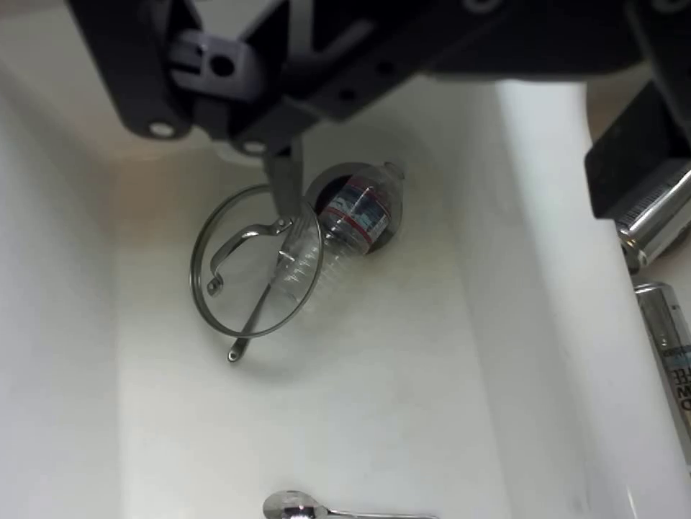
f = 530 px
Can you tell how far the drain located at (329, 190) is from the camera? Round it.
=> Approximately 0.33m.
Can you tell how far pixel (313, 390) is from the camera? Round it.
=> Approximately 0.32m.
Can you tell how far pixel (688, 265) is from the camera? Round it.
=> Approximately 0.33m.
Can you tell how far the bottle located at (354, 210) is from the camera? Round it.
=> Approximately 0.32m.
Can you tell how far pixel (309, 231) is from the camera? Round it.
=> Approximately 0.32m.
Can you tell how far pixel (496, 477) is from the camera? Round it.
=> Approximately 0.29m.
